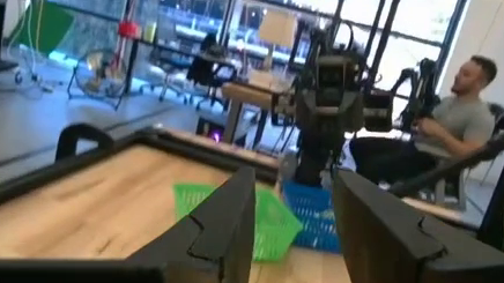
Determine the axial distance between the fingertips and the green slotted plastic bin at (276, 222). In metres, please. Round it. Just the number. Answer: 0.33
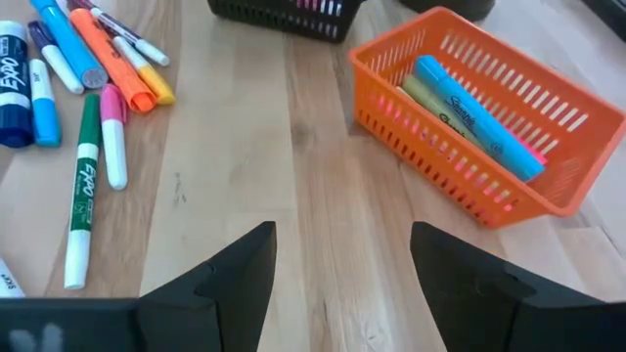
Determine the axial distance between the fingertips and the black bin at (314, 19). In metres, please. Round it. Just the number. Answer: 0.22
